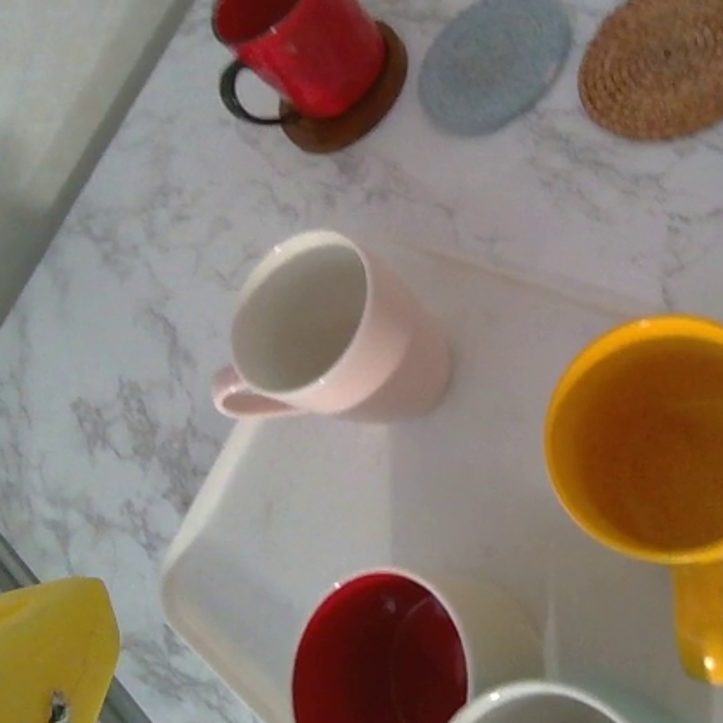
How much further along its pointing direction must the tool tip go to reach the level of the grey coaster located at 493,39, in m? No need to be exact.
About 0.42 metres.
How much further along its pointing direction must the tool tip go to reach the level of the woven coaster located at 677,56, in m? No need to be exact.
About 0.34 metres.
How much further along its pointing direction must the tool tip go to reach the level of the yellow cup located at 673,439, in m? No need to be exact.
About 0.19 metres.
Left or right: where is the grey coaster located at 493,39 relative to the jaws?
Right.
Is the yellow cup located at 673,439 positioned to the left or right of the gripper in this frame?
Right.
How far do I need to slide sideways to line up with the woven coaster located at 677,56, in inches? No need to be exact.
5 inches right.
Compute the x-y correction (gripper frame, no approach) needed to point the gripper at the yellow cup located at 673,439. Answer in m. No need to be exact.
0.10 metres right, 0.09 metres down.
